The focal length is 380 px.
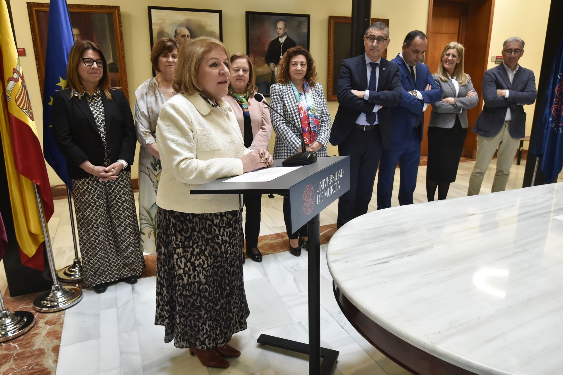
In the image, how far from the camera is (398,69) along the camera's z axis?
10.3ft

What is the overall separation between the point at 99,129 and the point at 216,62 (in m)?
1.27

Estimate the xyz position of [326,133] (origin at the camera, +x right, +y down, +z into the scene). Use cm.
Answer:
(35, -42, 298)

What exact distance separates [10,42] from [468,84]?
364cm

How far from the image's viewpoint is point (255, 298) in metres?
2.42

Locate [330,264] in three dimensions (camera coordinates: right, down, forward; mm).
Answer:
(135, 211, 1039)

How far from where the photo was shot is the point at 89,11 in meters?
4.29

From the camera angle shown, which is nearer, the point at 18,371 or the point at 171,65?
the point at 18,371

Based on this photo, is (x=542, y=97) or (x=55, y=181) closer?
(x=542, y=97)

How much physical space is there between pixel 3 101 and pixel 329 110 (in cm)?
435

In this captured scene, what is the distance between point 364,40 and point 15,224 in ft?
9.18

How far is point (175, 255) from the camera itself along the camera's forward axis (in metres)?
1.61

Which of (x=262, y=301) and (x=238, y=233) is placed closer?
(x=238, y=233)

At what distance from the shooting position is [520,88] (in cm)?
371

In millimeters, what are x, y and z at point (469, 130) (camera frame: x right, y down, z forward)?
(3409, -1027, 6820)

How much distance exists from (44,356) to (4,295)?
0.93 metres

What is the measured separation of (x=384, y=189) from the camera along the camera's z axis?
348 cm

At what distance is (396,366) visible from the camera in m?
1.79

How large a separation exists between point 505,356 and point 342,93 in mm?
2594

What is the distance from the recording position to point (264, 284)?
260 centimetres

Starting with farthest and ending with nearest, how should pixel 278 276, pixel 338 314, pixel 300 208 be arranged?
pixel 278 276 → pixel 338 314 → pixel 300 208

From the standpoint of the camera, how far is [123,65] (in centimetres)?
449

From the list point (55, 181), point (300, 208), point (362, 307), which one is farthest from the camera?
point (55, 181)
